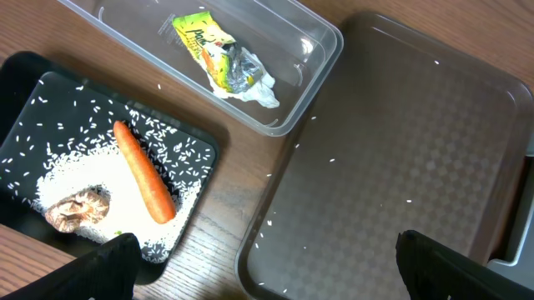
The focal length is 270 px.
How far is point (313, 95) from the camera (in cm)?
28.9
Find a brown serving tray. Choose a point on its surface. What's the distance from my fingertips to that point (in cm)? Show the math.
Where the fingertips would meet: at (266, 246), depth ≈ 9.5 cm
Brown serving tray: at (405, 158), depth ≈ 36.4 cm
Ahead = object depth - fingertip depth = 36.4 - 9.5 = 26.9 cm
Right of the fingertips ≈ 18.4 cm
Down from the fingertips ≈ -2.3 cm
Total distance = sqrt(ahead^2 + right^2 + down^2) = sqrt(26.9^2 + 18.4^2 + (-2.3)^2) = 32.7 cm
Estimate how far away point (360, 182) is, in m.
0.357
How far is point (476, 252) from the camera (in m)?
0.352
